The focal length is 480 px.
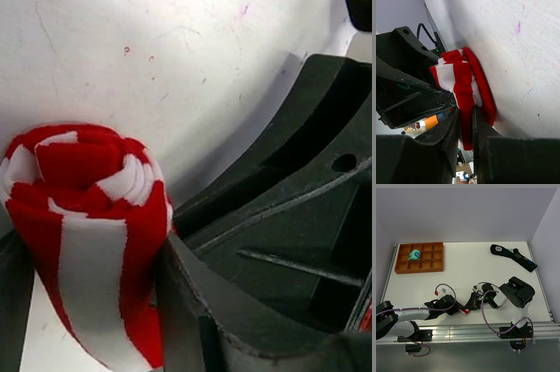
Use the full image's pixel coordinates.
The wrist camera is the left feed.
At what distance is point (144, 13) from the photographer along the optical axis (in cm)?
14.3

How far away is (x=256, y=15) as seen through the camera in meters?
0.19

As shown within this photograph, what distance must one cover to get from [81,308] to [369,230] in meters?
0.11

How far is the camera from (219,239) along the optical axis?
0.16m

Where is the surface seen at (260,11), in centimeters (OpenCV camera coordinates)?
(2.8, -6.7, 18.8)

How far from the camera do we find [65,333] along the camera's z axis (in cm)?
19.2

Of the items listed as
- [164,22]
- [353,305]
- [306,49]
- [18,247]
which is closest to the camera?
[18,247]

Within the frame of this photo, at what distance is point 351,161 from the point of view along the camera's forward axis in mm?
172

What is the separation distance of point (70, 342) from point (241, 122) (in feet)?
0.40

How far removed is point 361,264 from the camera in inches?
7.12

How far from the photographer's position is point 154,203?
129 mm

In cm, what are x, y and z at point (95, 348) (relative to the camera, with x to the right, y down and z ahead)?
(-2.9, 5.3, 15.3)

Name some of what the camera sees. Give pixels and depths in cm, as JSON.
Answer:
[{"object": "socks", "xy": [83, 202], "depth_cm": 12.2}]

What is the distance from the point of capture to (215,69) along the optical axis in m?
0.18

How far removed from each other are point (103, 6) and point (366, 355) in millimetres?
118

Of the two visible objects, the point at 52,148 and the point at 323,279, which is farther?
the point at 323,279

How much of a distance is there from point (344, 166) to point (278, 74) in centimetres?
6.8

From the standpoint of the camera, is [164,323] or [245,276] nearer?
[164,323]
